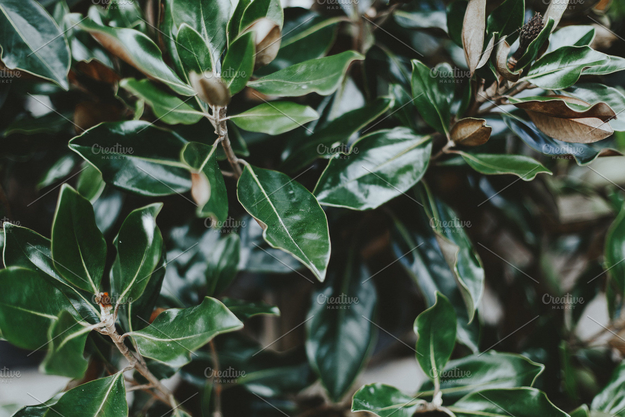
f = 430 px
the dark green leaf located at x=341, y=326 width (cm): 8.7
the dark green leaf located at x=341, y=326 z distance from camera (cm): 55.1
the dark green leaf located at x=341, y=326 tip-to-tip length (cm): 19.0
